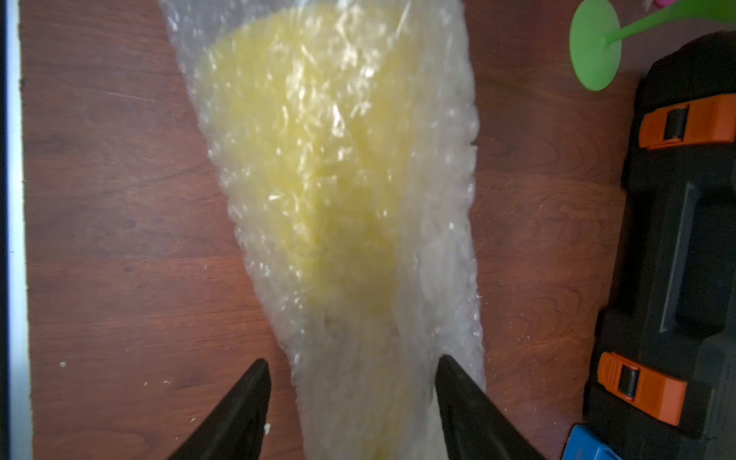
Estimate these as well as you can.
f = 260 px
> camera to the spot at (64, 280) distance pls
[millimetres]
114
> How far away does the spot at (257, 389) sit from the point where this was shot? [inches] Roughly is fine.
3
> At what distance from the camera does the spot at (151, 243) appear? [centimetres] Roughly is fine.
12
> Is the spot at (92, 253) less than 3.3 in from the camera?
No
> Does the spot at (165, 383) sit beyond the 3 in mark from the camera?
Yes
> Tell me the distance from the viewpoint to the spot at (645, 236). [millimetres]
248
